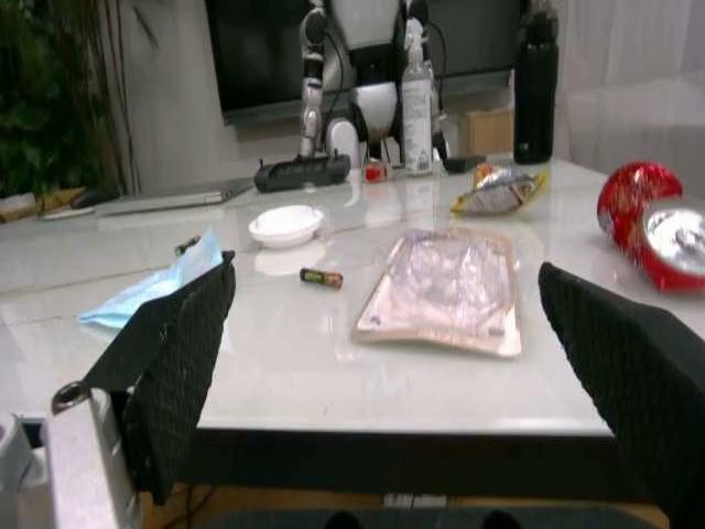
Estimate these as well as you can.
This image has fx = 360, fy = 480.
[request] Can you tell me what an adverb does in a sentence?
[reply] An adverb modifies a verb, an adjective or another adverb, often saying how, when or where something happens.
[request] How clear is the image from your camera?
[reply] It is a bit soft and grainy, but the main objects are easy to make out.
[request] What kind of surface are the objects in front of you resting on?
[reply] A glossy white tabletop
[request] Between the crushed red can at pixel (655, 226) and the surface at (105, 152), how much farther out is the latter? Give it in cm.
[reply] 219.4 cm
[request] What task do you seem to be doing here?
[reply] Probably clearing litter off a table
